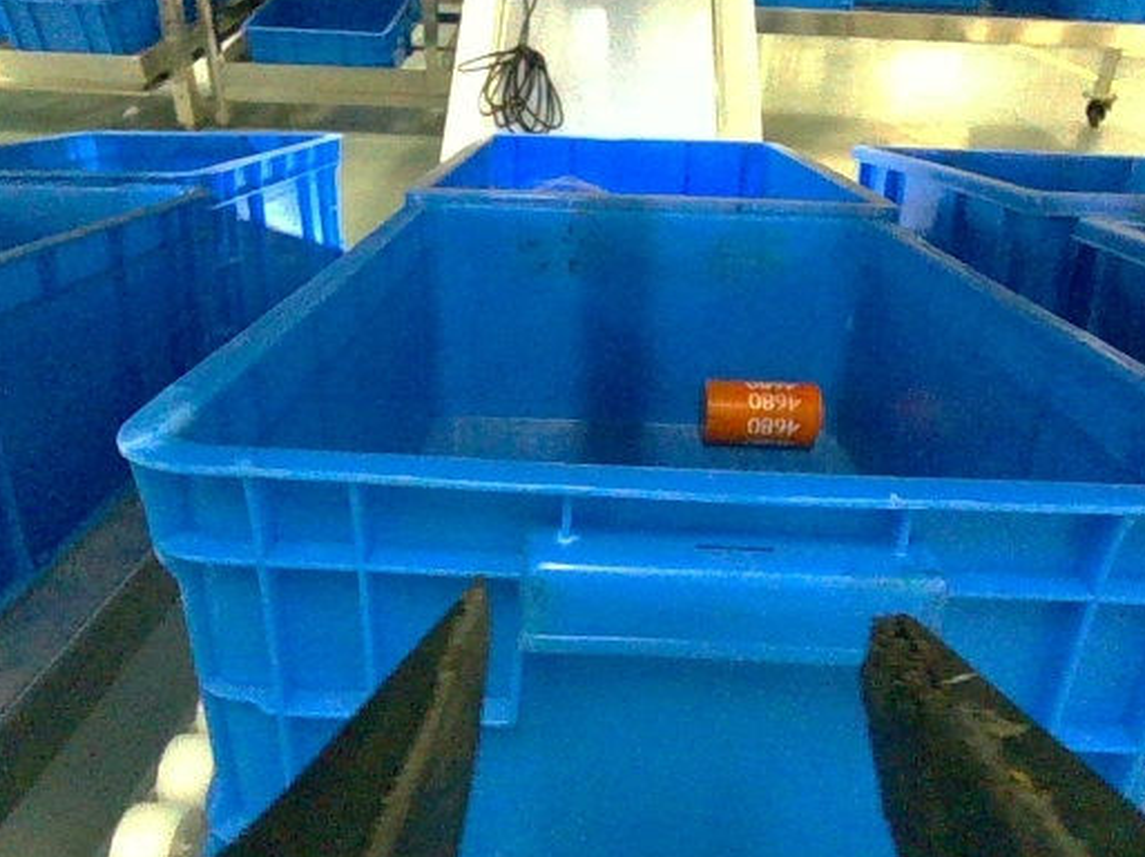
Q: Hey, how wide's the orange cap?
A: 1.7 in
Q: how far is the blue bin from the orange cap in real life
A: 15.8 in
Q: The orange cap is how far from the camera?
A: 23.6 in
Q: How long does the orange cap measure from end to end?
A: 3.2 in
